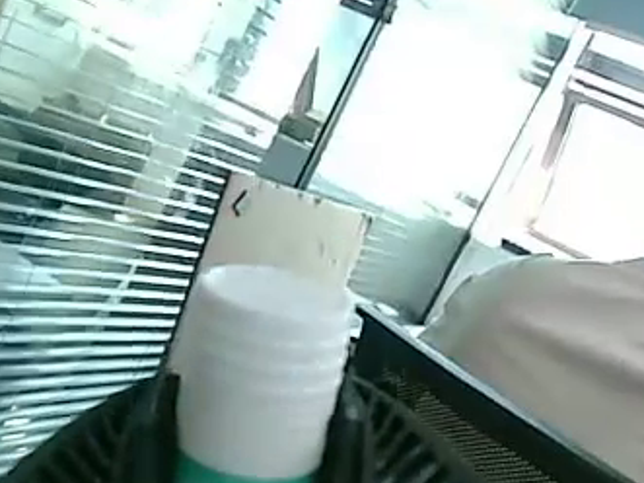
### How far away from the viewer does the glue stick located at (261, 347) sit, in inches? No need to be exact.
About 5 in from the camera.

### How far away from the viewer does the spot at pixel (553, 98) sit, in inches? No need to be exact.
About 70 in from the camera.

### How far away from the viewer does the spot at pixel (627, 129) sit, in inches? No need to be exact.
About 74 in from the camera.

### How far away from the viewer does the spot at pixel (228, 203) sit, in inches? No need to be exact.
About 40 in from the camera.

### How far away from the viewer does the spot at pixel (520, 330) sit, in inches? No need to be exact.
About 31 in from the camera.

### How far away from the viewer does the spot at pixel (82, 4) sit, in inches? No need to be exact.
About 33 in from the camera.

